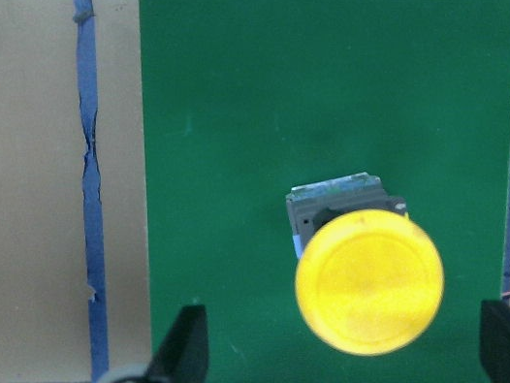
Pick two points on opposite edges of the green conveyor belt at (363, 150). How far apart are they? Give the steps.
Physical size ≈ 14.5 cm
Edge pixels: (145, 150), (509, 150)
Size in pixels = 509 - 145 = 364 px
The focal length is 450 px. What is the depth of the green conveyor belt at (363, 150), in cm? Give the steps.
Distance from the camera = focal length * physical size / size in pixels = 450 * 14.5 / 364 = 17.9 cm
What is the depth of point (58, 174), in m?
0.24
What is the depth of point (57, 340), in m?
0.26
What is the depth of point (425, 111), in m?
0.18
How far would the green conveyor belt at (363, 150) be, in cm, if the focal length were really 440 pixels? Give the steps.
Distance from the camera = focal length * physical size / size in pixels = 440 * 14.5 / 364 = 17.5 cm
